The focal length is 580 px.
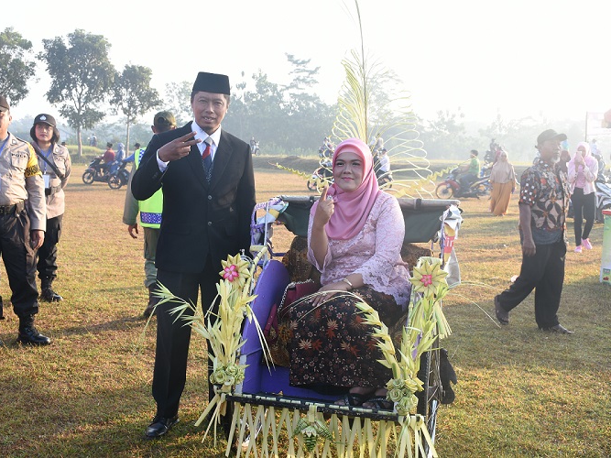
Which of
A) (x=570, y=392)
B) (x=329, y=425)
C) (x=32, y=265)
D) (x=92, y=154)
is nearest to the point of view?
(x=329, y=425)

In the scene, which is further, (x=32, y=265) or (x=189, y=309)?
(x=32, y=265)

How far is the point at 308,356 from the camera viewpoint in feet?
9.77

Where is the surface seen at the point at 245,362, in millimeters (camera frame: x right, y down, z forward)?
(-299, 669, 2932)

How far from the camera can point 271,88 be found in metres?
62.5

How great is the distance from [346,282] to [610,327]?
12.6ft

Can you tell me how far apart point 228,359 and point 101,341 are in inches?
108

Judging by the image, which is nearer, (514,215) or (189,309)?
(189,309)

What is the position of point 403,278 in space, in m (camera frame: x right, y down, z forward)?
(0.58, 0.29, 3.43)

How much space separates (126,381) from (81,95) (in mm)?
43441

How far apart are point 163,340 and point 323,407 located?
1.22 m

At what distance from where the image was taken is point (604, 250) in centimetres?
768

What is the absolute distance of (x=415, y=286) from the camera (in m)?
2.73

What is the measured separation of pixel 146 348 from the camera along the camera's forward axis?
496cm

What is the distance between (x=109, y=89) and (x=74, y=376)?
4221 centimetres

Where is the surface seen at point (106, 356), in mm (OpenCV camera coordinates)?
(-1608, 1034, 4730)

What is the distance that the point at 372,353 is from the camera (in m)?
2.87

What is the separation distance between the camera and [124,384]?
420 cm

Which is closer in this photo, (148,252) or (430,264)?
(430,264)

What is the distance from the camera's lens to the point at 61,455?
3.21 meters

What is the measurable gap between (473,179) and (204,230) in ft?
54.0

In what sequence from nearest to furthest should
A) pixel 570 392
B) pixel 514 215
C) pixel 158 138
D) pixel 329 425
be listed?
1. pixel 329 425
2. pixel 158 138
3. pixel 570 392
4. pixel 514 215

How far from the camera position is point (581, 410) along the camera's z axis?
12.7ft
